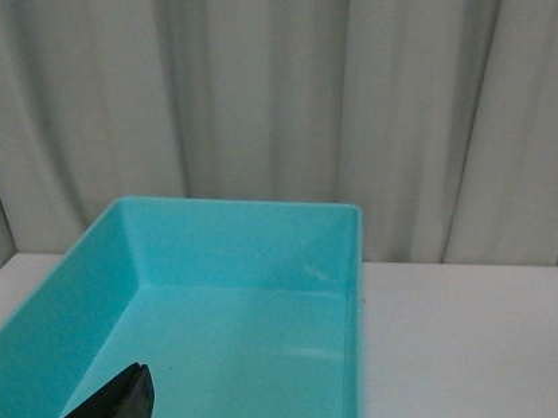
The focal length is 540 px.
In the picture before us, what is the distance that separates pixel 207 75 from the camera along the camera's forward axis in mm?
527

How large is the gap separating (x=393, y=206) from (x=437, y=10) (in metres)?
0.197

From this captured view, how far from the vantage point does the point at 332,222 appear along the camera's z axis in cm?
51.4

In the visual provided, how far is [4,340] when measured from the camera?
0.355m

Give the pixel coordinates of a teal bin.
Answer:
(246, 241)

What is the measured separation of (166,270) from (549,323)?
390 millimetres

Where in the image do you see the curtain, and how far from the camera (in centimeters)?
(420, 86), 50.4 centimeters

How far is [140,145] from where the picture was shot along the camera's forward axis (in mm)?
555

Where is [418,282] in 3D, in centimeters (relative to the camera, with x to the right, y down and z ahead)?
(15.2, 8.1, 57.3)

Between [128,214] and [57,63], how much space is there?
15.6 cm

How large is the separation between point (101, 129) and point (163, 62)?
10.2cm

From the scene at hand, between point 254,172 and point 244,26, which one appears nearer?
point 244,26

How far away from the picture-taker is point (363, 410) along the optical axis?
0.278 metres

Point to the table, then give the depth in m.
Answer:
[527,370], 0.448 m

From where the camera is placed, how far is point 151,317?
523mm

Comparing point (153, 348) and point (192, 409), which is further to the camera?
point (153, 348)

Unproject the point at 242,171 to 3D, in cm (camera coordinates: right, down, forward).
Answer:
(-3.7, -3.8, 56.8)

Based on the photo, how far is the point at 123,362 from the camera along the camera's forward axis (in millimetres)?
467

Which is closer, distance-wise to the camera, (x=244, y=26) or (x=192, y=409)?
(x=192, y=409)

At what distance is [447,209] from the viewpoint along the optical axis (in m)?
0.569
